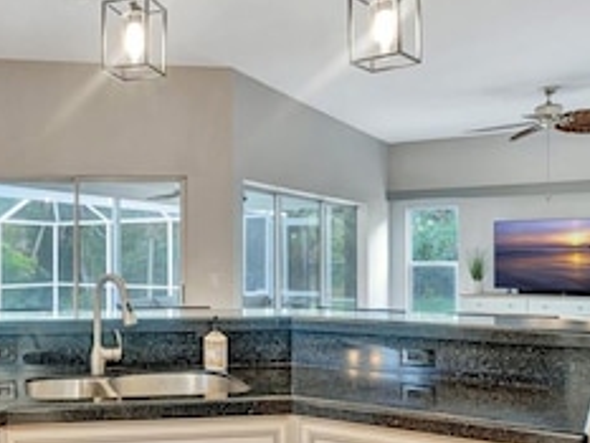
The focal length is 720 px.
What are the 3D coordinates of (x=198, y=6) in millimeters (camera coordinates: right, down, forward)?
(-580, -1237, 4234)

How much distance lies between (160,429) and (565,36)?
429cm

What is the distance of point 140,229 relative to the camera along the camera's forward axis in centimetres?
540

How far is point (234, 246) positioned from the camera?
217 inches

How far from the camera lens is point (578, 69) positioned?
6.20 m

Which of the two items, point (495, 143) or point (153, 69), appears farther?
point (495, 143)

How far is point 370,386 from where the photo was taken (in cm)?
233

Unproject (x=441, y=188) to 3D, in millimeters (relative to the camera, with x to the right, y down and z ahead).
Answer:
(1574, -352, 9107)

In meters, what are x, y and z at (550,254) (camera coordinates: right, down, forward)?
(2.64, 0.40, 8.83)

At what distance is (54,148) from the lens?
5.02 metres

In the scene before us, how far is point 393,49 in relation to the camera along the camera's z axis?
2374 millimetres

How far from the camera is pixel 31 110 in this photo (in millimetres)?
4964

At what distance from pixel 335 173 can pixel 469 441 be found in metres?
5.73

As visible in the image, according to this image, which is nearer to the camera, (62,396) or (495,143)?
(62,396)

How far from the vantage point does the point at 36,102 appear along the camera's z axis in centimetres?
498

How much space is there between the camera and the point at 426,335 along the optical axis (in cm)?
262

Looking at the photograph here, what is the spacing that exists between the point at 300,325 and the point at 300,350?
0.10 m

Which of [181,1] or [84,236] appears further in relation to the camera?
[84,236]

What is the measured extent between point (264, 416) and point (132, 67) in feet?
3.95

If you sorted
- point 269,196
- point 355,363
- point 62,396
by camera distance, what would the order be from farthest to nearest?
point 269,196 > point 355,363 > point 62,396

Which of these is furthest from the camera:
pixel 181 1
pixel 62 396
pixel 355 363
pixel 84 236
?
pixel 84 236

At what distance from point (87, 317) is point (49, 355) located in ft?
0.68

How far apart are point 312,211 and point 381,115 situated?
45.8 inches
